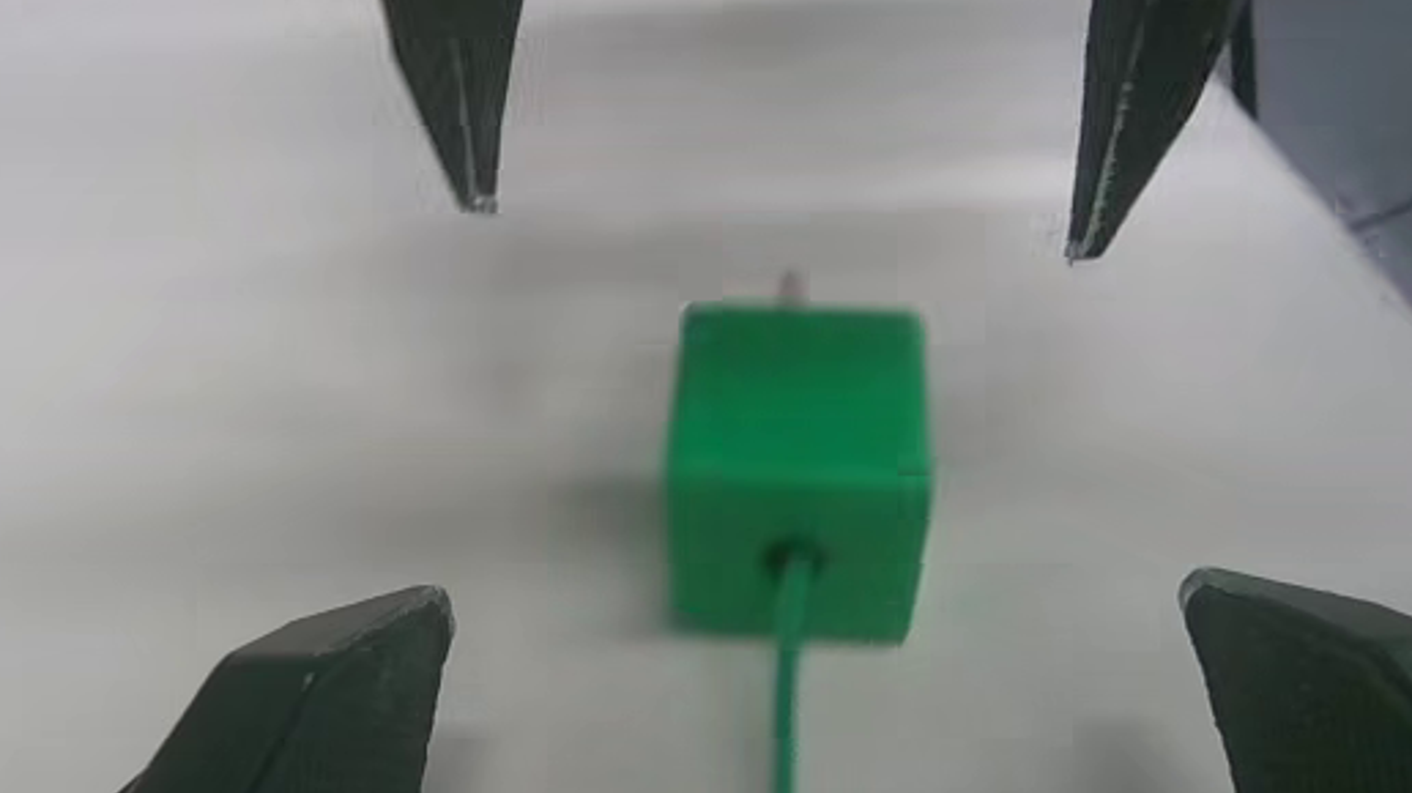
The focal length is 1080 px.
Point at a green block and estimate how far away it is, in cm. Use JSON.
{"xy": [797, 438], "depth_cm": 11.4}
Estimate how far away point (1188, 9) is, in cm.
9.4
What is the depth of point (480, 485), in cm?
14.5
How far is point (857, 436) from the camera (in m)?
0.114
